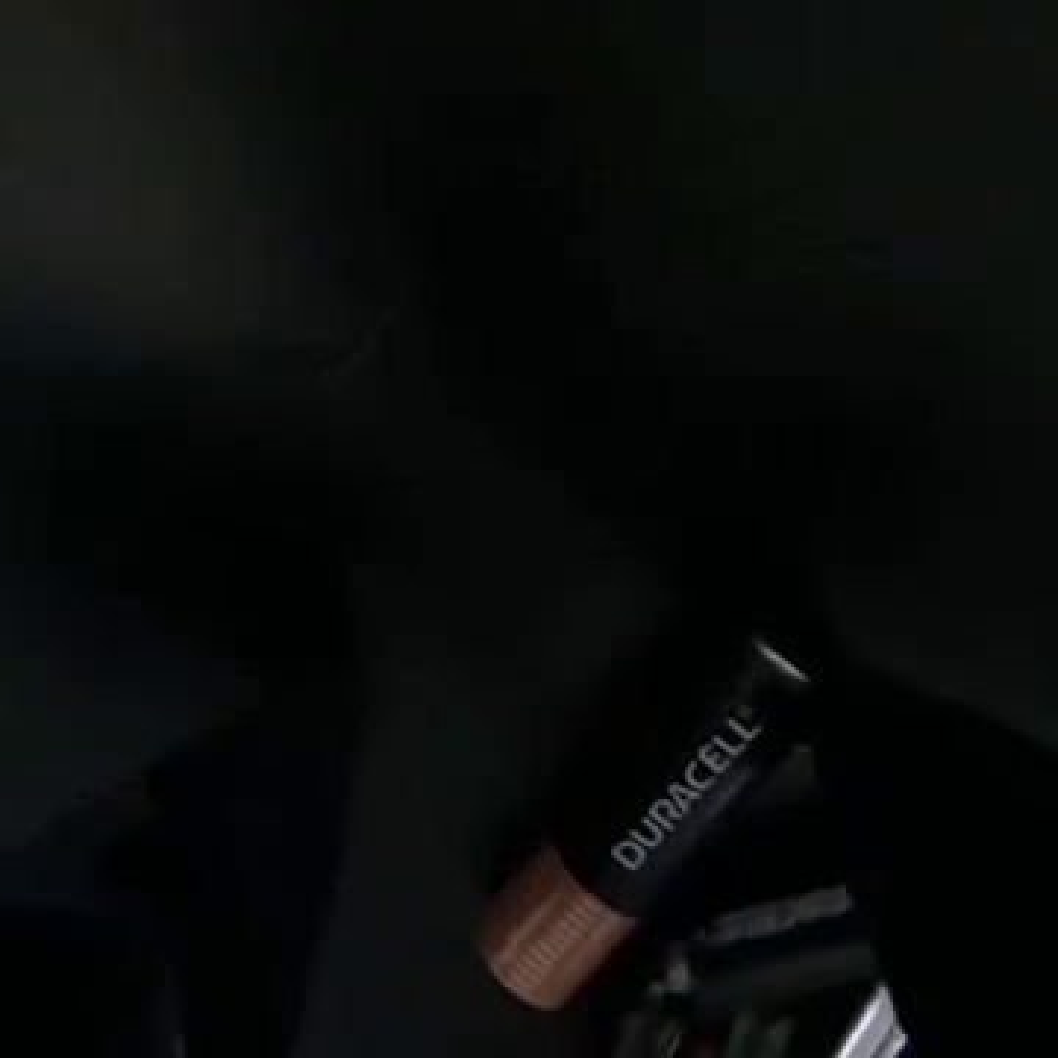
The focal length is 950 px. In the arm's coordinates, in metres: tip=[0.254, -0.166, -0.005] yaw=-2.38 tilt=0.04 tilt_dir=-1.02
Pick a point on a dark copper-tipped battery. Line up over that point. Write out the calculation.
Dark copper-tipped battery: pixel (677, 768)
Going straight down, the gripper lands at: (567, 676)
Error right in the picture ≈ 0.012 m
Error up in the picture ≈ -0.006 m
Picture right, in the arm's axes = (cos(yaw), sin(yaw)) = (cos(-2.38), sin(-2.38)) = (-0.724, -0.690)
Picture up, in the arm's axes = (-sin(yaw), cos(yaw)) = (0.690, -0.724)
Move = error right × picture right + error up × picture up = 0.012 × (-0.724, -0.690) + (-0.006) × (0.690, -0.724) = (-0.013, -0.004) m
New position = tip + move = (0.254, -0.166) + (-0.013, -0.004) = (0.241, -0.170) m
Length of the move = √((-0.013)² + (-0.004)²) = 0.014 m
Lined up before moving (within 0.02 m)? 0.014 < 0.02, so yes
